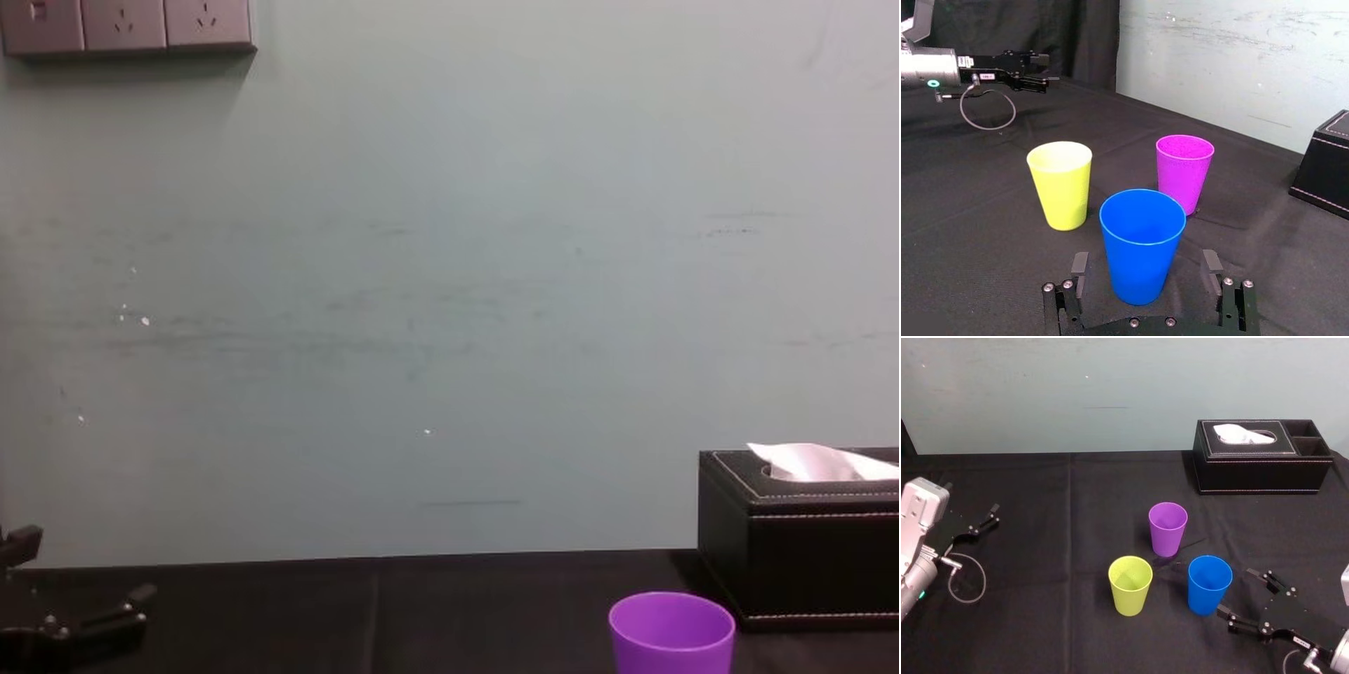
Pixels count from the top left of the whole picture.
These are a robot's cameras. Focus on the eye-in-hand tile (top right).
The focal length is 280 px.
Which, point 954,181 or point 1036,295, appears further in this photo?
point 954,181

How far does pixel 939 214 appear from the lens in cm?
31.6

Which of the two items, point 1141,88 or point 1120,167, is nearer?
point 1120,167

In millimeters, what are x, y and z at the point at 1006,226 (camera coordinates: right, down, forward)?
(-134, 60, 303)

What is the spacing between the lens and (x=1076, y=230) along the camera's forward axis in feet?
0.989

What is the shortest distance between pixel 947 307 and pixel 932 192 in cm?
18.7

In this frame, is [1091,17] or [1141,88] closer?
[1091,17]

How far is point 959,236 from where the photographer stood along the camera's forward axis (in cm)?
28.8

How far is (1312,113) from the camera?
0.662 metres

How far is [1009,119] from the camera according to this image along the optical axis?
0.568 m

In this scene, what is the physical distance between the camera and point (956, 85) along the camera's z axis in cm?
42.0

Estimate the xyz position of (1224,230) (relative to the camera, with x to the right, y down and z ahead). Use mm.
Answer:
(109, 66, 310)

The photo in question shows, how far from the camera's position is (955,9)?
737 millimetres

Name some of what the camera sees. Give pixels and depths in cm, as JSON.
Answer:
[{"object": "blue cup", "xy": [1141, 234], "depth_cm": 24.7}]

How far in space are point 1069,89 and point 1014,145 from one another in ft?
1.154

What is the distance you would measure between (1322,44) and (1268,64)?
117 mm

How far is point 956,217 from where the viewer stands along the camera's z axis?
31.2cm

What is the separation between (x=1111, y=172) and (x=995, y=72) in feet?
0.799
